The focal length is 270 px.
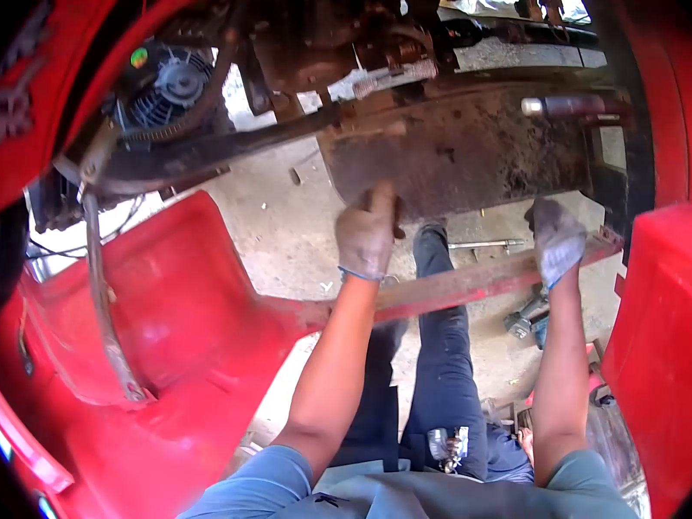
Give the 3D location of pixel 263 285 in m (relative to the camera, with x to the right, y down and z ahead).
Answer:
(-0.369, 0.119, 1.157)

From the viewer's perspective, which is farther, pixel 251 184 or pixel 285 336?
pixel 251 184

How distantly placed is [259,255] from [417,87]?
2.941 ft

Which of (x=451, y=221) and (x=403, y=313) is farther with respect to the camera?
(x=451, y=221)

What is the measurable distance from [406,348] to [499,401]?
2.589ft

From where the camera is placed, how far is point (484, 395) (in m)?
1.26

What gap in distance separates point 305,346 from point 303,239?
0.63 meters

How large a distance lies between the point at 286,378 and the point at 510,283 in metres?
0.41

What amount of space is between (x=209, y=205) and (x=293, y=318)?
299 millimetres

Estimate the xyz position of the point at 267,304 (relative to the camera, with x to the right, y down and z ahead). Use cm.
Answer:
(-17.8, 10.2, 58.1)

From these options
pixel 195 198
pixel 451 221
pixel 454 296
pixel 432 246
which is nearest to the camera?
pixel 454 296

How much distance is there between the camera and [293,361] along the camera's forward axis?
0.42m

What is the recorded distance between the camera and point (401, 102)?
0.47m

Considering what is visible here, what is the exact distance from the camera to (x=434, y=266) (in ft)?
2.45

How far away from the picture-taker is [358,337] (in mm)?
338

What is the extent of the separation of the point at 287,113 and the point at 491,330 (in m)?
1.13

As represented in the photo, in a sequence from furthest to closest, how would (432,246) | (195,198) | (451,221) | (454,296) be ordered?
1. (451,221)
2. (432,246)
3. (195,198)
4. (454,296)

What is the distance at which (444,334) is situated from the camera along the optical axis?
1.756 feet

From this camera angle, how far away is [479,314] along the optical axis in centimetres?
99.1

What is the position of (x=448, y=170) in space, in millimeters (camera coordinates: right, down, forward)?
(220, -192, 522)

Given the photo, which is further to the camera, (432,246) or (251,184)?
(251,184)

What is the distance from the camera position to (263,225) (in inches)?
40.03

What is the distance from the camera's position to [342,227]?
13.05 inches
